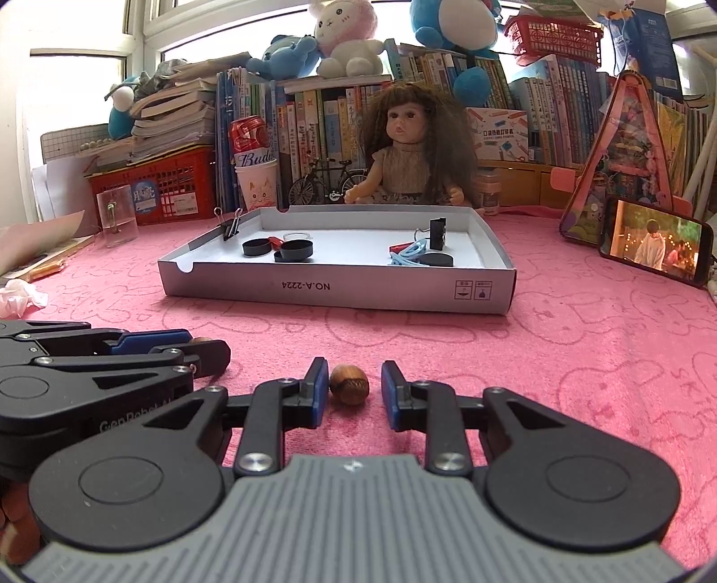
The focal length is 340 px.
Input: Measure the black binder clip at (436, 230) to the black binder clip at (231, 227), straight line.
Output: About 24.1 cm.
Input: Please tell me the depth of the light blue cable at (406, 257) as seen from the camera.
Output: About 32.3 cm.
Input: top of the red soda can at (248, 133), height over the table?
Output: About 17.5 cm.
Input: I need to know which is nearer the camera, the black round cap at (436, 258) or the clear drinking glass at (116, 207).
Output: The black round cap.
